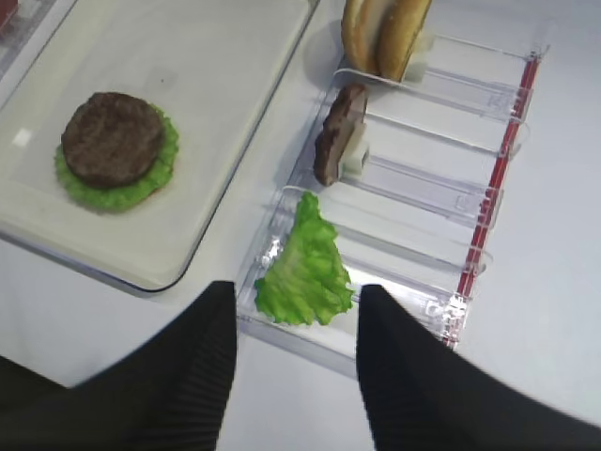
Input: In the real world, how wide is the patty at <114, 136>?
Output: 8.6 centimeters
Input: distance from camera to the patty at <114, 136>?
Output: 41.8 centimeters
